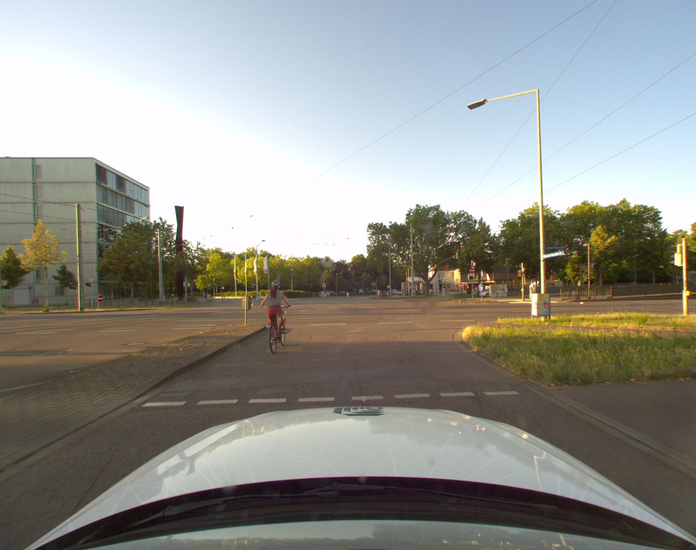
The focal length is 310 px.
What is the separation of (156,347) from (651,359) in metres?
10.7

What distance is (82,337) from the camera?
11.0 m

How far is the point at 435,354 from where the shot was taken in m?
7.06

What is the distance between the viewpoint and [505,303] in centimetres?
2313

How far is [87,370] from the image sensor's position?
5.62 meters

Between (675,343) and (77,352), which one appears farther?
(77,352)

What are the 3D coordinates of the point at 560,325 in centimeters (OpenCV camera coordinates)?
(793, 185, 1109)

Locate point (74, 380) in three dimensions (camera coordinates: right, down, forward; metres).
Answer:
(-4.49, 1.71, 5.05)

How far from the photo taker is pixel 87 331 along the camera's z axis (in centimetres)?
1278

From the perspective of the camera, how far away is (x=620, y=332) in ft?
27.9

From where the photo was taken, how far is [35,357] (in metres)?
7.90

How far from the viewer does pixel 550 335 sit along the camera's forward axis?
833 cm

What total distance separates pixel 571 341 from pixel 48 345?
15.0 metres

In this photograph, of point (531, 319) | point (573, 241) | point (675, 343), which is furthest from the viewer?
point (573, 241)

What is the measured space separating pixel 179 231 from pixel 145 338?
55956 millimetres

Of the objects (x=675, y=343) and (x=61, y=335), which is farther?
(x=61, y=335)

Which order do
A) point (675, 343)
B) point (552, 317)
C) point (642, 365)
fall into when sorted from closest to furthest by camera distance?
point (642, 365) < point (675, 343) < point (552, 317)

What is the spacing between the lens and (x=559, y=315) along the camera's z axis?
1403 cm

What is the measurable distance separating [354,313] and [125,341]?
11.1 metres

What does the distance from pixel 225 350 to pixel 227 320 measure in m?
8.33

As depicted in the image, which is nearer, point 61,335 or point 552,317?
point 61,335

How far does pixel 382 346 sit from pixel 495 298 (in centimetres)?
2633

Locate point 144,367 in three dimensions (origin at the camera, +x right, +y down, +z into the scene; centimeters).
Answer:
(-376, 169, 569)
